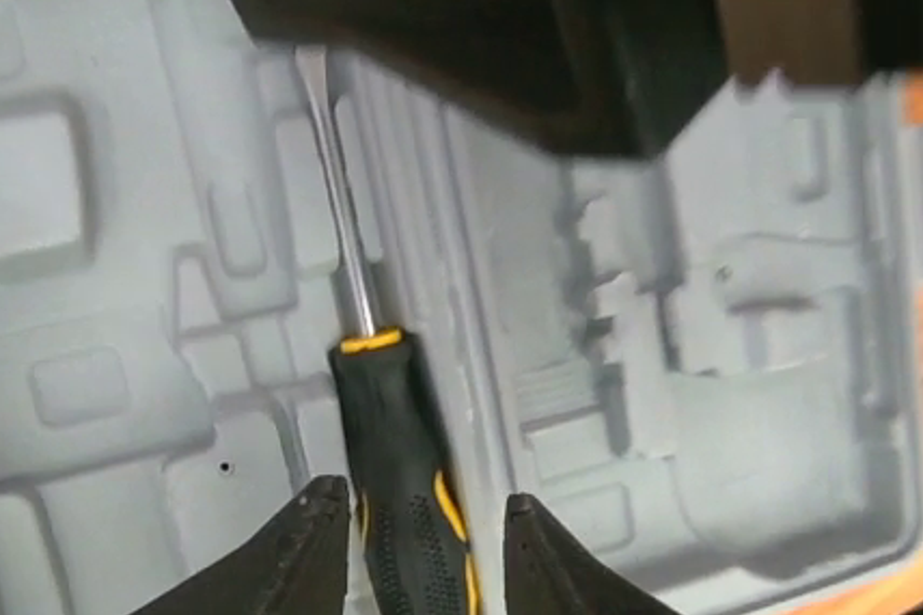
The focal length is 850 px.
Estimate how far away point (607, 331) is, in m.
0.215
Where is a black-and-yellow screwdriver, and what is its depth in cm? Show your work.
Position in the image: (404, 527)
Edge pixels: (335, 390), (421, 370)
Size in pixels = √((421 - 335)² + (390 - 370)²) = 88 px
Physical size ≈ 2.1 cm
Depth = focal length × physical size / size in pixels = 850 × 2.1 / 88 = 20.3 cm
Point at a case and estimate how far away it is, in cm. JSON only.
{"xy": [48, 266], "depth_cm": 18.5}
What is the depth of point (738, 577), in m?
0.235
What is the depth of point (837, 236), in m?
0.228
